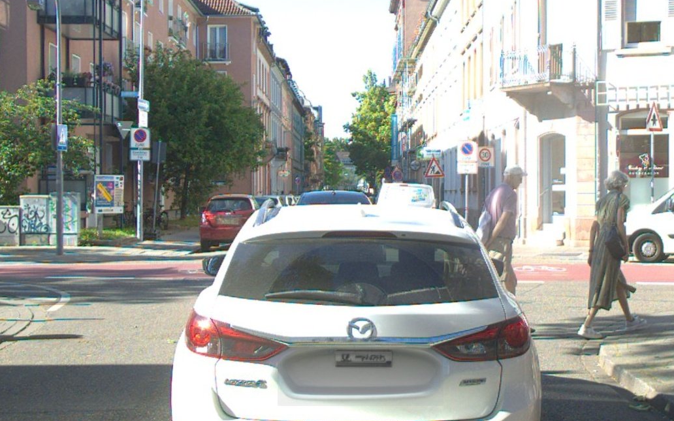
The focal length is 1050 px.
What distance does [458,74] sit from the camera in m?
49.8

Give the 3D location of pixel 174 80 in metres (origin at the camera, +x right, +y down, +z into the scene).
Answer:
(-6.56, -4.99, 42.93)

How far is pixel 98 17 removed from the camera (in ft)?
111

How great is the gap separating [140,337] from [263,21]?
68875mm

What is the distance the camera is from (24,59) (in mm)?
32597

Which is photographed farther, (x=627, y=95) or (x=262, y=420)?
(x=627, y=95)

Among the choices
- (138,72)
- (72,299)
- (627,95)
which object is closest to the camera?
(72,299)

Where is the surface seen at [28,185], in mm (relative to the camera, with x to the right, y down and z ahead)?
(-9363, -716, 32663)

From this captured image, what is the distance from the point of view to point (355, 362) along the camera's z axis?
4.49m

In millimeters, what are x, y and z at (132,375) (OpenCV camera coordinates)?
(-1732, 1340, 9100)

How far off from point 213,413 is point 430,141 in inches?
2479

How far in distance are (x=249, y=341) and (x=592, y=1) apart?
25332mm

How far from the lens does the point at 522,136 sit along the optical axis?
99.7 feet

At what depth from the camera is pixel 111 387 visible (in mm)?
8596

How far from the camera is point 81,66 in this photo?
3897cm

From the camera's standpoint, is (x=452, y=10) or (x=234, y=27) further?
(x=234, y=27)

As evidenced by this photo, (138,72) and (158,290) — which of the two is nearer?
(158,290)

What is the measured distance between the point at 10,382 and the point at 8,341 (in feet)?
7.93

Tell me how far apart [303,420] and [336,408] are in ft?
0.48

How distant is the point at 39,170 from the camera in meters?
30.8

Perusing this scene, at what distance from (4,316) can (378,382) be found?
917cm

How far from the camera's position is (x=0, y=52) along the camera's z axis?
107 ft

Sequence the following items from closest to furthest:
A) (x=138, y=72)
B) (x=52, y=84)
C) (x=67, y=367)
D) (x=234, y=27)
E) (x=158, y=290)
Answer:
(x=67, y=367) < (x=158, y=290) < (x=52, y=84) < (x=138, y=72) < (x=234, y=27)
